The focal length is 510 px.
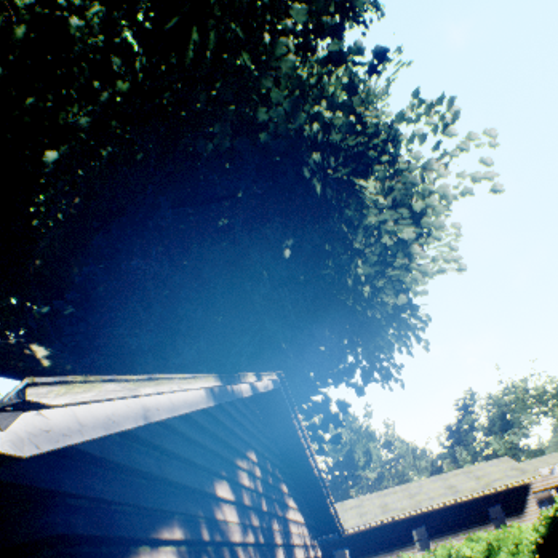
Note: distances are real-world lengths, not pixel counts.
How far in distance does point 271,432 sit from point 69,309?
4.92 metres

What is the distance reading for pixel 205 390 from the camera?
11.9ft

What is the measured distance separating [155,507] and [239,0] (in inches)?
282

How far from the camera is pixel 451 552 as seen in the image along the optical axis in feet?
63.4

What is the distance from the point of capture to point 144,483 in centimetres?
348

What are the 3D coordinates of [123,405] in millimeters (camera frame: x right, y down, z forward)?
(-650, 556, 2288)

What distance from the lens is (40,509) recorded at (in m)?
2.52

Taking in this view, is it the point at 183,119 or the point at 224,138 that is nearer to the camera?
the point at 224,138

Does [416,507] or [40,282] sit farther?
[416,507]

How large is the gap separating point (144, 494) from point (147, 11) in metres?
10.9

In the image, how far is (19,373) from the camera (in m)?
16.4

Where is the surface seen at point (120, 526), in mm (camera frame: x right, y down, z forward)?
(-909, 1449, 2986)

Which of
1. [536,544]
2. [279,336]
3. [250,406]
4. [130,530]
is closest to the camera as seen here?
[130,530]

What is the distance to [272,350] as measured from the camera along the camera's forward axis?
1730 cm

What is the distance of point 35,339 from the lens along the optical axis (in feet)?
62.8

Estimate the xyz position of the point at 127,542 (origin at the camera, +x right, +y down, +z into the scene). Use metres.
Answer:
(-0.88, 1.55, 2.99)

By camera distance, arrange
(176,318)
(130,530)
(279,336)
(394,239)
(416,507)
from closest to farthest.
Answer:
(130,530) → (176,318) → (279,336) → (394,239) → (416,507)

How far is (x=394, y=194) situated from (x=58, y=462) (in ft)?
53.2

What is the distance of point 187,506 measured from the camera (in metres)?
4.09

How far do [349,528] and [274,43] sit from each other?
27.4 m

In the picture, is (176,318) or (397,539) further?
(397,539)

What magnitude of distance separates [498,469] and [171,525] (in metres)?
34.0

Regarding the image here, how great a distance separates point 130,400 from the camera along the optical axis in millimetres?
2368
